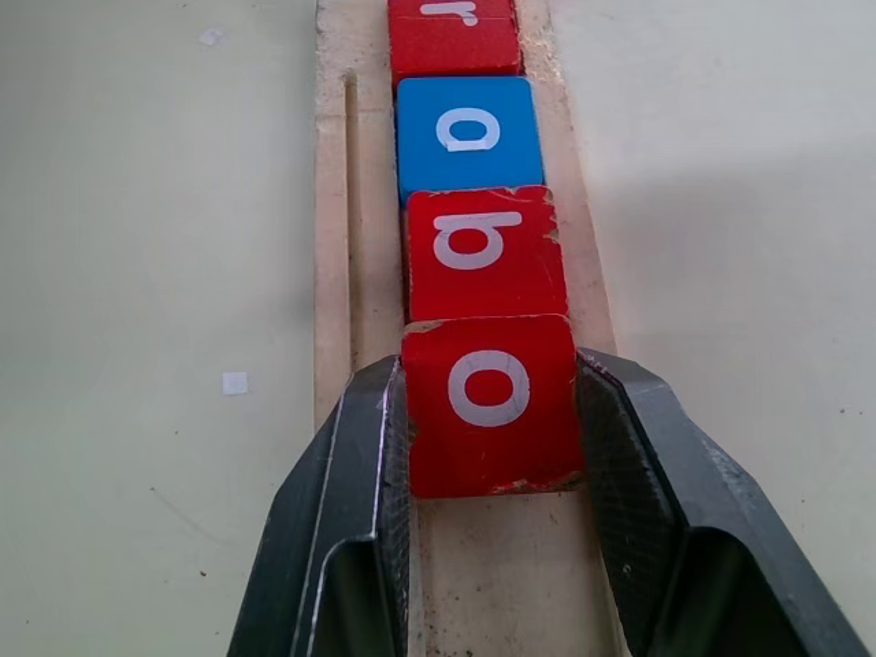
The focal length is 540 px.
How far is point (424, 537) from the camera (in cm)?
10.0
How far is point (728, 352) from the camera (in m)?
0.12
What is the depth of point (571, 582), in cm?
9.8
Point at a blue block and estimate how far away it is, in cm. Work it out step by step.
Pixel: (452, 119)
Edges: (397, 142), (536, 124)
Size in the image = sqrt((536 - 397)**2 + (142 - 124)**2) = 140 px
Physical size ~ 3.2 cm
Distance from the camera = focal length * physical size / size in the image = 540 * 3.2 / 140 = 12.3 cm
